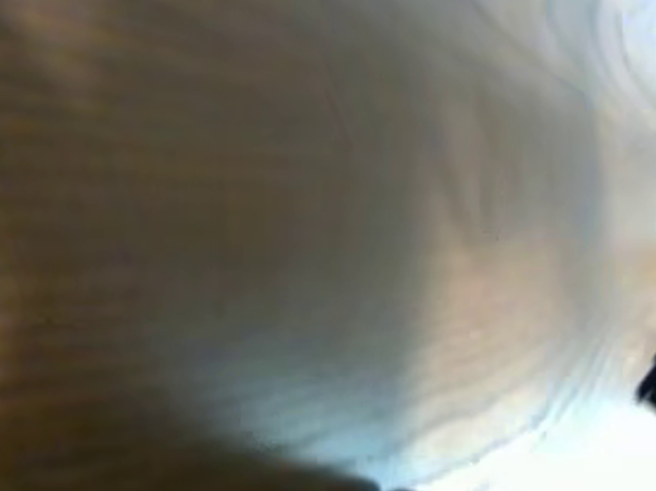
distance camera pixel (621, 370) Approximately 26.9 in.
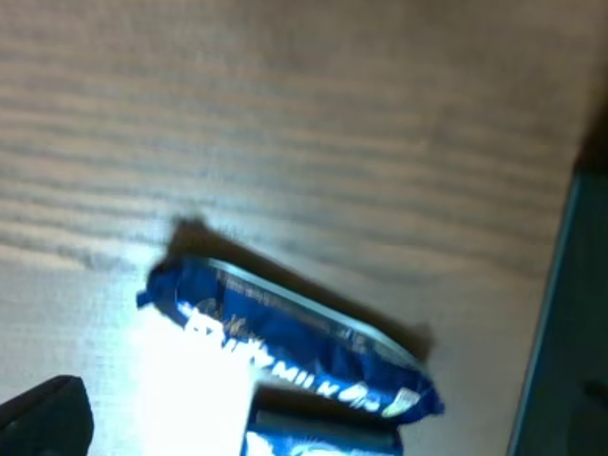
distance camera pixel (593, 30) Approximately 8.4 in.
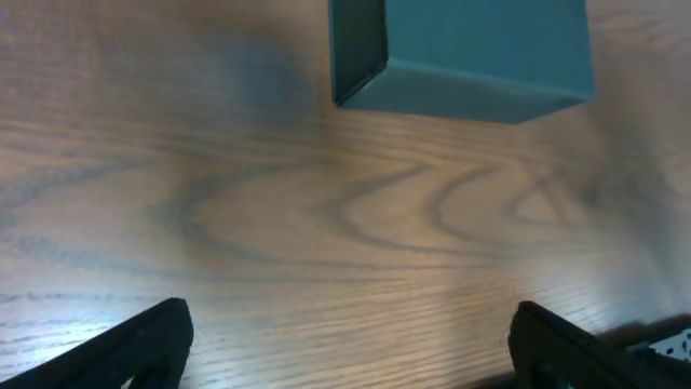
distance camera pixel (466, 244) Approximately 12.8 in.
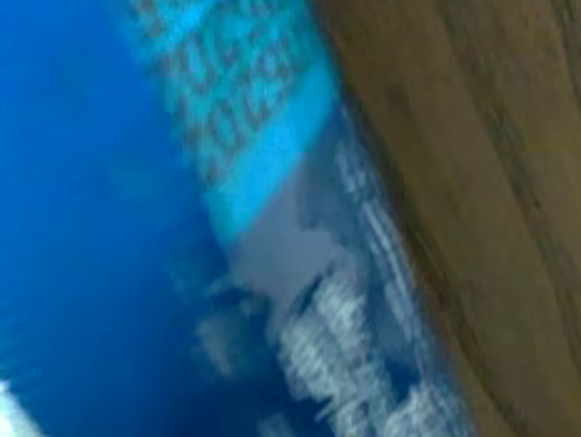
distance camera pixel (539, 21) Approximately 3.2 in.
